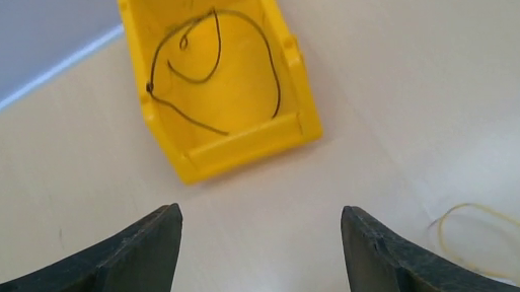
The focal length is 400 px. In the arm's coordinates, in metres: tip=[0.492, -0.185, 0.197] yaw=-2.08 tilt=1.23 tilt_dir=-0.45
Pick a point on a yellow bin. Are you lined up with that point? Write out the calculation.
Yellow bin: at (226, 100)
Going straight down, the gripper lands at: (310, 261)
Gap right in the image ≈ -0.070 m
Gap up in the image ≈ 0.144 m
Image right, in the arm's axes = (cos(yaw), sin(yaw)) = (cos(-2.08), sin(-2.08)) = (-0.487, -0.873)
Image up, in the arm's axes = (-sin(yaw), cos(yaw)) = (0.873, -0.487)
Move = gap right × image right + gap up × image up = -0.070 × (-0.487, -0.873) + 0.144 × (0.873, -0.487) = (0.160, -0.009) m
Target = tip + move = (0.492, -0.185) + (0.160, -0.009) = (0.652, -0.194) m
Length of the move = √(0.160² + (-0.009)²) = 0.160 m
Lined up (within 0.02 m)? 0.160 ≥ 0.02, so no
